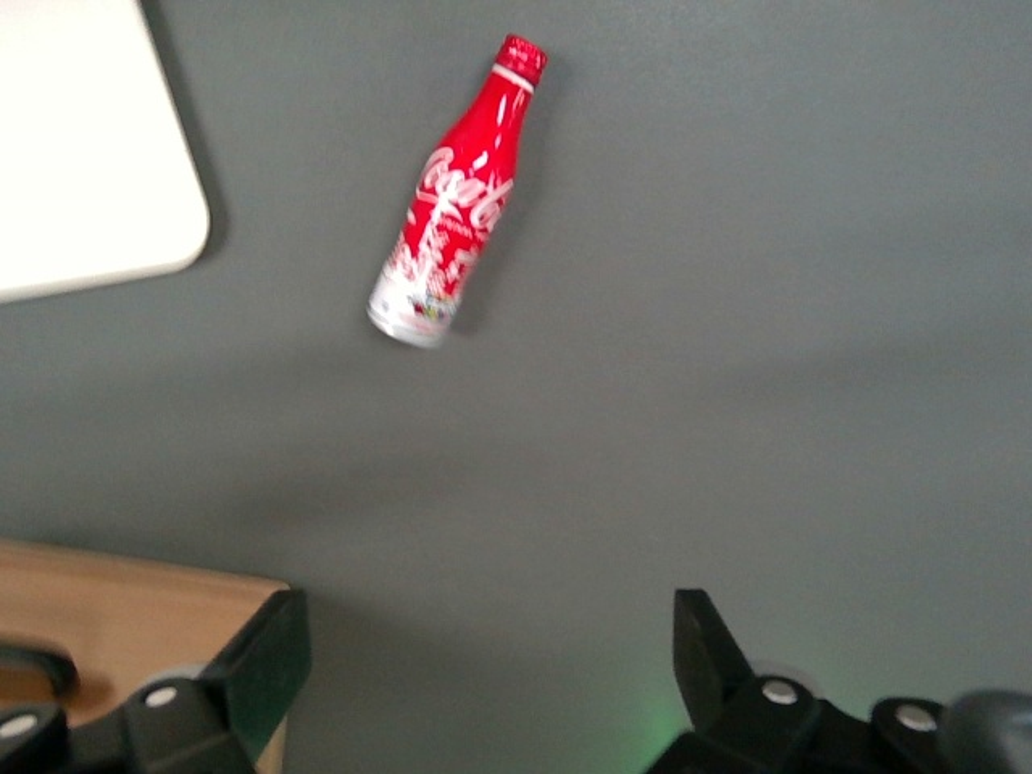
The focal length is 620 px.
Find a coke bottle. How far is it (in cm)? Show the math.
Location: (455, 197)
Edge pixels: (398, 341), (527, 40)
Span in the image = √((527 − 398)² + (341 − 40)²) = 327 px
Physical span ≈ 18.8 cm
Distance = focal length × physical span ÷ span in the image = 620 × 18.8 ÷ 327 = 35.6 cm
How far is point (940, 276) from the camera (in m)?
0.440
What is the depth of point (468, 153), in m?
0.350
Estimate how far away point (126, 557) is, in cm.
48.6
